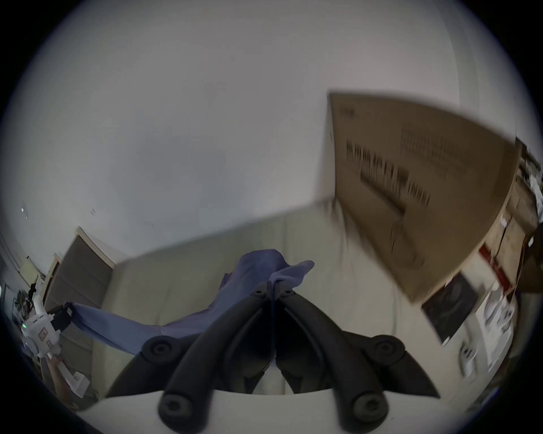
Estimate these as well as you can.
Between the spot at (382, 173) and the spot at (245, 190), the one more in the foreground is the spot at (382, 173).
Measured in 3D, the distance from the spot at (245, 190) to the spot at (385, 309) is 63.6 cm.
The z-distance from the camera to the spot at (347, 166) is 53.7 cm.
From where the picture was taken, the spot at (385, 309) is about 31.0 cm away.
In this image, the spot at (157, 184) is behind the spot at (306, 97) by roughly 8.8 cm.
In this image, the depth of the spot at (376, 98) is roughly 26.3 cm.
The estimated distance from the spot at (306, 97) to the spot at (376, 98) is 26.0 cm.
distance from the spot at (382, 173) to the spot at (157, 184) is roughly 78.2 cm
